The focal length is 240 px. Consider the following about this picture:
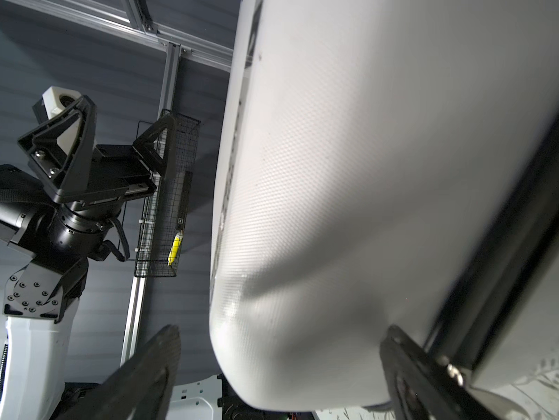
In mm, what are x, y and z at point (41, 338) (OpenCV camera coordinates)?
(-305, 154, 306)

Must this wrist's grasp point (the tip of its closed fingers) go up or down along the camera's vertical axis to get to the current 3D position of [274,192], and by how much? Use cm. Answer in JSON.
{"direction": "up", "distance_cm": 5.4}

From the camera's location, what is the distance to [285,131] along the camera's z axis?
0.224 feet

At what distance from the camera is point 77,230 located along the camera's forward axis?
0.28m

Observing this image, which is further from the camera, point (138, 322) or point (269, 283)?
point (138, 322)

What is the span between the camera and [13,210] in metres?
0.27

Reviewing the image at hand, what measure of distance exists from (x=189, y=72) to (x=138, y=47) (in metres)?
0.14

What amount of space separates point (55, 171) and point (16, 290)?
0.584 feet

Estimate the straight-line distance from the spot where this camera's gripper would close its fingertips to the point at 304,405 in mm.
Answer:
43

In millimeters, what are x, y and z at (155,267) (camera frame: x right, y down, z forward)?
(-349, 150, 668)

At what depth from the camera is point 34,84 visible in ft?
1.94

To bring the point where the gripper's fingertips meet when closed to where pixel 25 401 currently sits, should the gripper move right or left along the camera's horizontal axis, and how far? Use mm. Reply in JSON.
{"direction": "left", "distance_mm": 334}

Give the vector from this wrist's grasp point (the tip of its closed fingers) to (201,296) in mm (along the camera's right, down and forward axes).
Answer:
(-243, 202, 643)

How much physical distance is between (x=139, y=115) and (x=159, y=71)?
13.6cm

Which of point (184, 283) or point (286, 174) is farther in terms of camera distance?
point (184, 283)

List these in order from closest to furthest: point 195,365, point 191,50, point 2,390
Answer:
point 2,390 → point 191,50 → point 195,365

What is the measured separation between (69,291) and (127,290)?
0.41 metres

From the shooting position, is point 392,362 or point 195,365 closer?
point 392,362

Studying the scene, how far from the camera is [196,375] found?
0.74 metres

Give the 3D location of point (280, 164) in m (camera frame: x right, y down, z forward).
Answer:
(0.000, -0.013, 0.073)

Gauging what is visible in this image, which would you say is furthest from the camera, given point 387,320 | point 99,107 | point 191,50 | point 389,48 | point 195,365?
point 195,365

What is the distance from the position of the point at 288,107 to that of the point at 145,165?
0.31m

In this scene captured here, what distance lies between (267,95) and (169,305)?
0.78 m

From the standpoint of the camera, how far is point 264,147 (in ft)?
0.25

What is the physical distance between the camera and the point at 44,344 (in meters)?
0.31

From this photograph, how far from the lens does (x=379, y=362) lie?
107mm

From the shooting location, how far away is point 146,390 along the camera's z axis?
7.4cm
